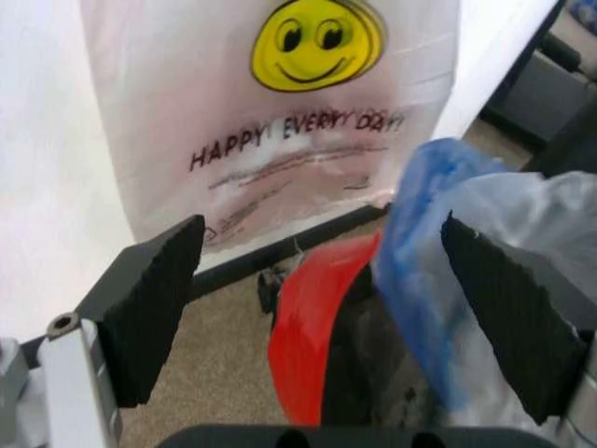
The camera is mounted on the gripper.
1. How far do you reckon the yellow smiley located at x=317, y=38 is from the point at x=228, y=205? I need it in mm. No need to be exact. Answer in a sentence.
My estimate is 131 mm.
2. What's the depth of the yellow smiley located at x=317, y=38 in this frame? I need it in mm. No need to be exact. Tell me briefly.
243 mm from the camera.
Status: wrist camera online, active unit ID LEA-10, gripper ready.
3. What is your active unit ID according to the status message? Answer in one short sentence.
My active unit ID is LEA-10.
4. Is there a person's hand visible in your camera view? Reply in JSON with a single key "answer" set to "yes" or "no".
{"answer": "no"}
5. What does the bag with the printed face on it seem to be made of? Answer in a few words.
Thin, translucent plastic
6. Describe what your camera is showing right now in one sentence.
Between my dark gripper fingers I see a red and black item and a blue and whitish plastic bag, with a translucent bag printed with a smiley face and "HAPPY EVERY DAY!" against a white surface behind them, above a brownish floor.
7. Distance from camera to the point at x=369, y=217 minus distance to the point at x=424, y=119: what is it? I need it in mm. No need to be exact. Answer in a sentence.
The point at x=369, y=217 is farther by 321 mm.
